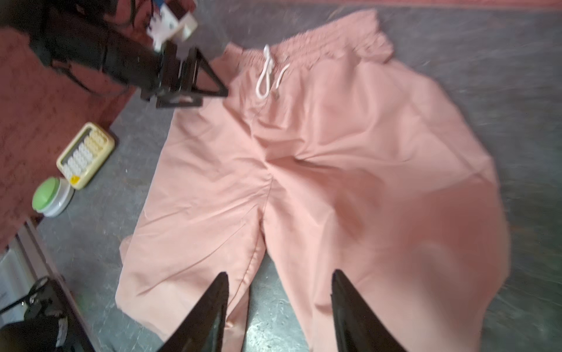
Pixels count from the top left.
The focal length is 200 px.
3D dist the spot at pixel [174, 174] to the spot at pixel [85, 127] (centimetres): 33.7
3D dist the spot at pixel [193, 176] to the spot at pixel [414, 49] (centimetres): 41.6
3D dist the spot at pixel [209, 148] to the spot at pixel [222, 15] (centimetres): 37.7
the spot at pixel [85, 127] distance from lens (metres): 0.491
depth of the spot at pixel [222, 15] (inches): 20.6
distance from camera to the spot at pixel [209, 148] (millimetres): 371
